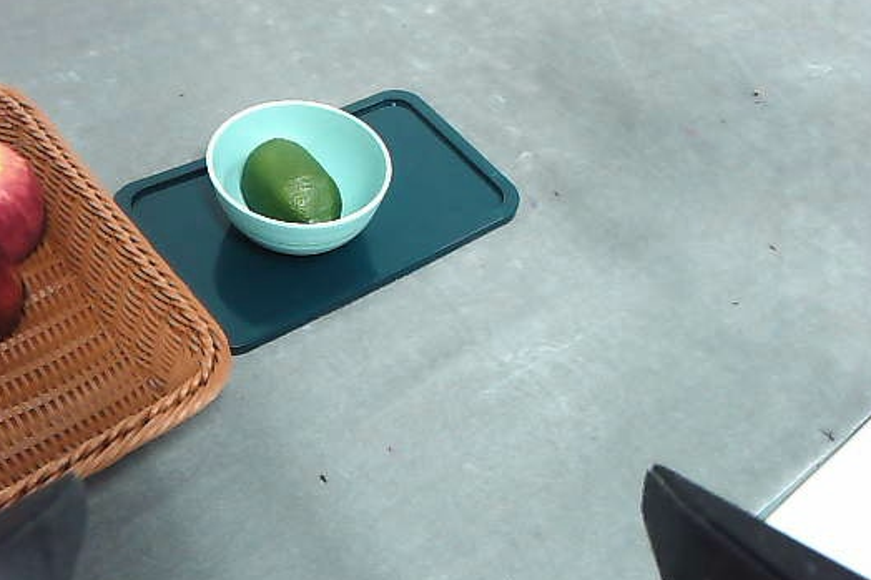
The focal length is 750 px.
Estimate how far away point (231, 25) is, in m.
0.677
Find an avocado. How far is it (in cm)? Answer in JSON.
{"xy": [293, 181], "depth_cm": 49.9}
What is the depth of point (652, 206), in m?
0.587
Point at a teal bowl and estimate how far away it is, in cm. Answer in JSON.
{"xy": [359, 158], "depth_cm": 52.5}
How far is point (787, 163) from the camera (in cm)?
63.4
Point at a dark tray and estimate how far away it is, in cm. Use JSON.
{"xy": [449, 193], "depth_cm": 57.0}
